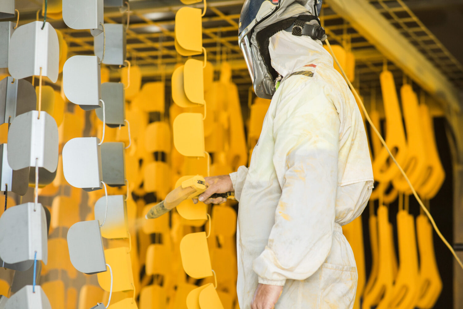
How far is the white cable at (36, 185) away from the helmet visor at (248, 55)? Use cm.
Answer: roughly 77.1 centimeters
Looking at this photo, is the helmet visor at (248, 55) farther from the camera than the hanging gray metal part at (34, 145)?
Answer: yep
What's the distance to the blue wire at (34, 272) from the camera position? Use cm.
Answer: roughly 163.8 centimeters
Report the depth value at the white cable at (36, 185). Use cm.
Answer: roughly 167.0 centimeters
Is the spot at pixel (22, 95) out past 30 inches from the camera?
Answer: yep
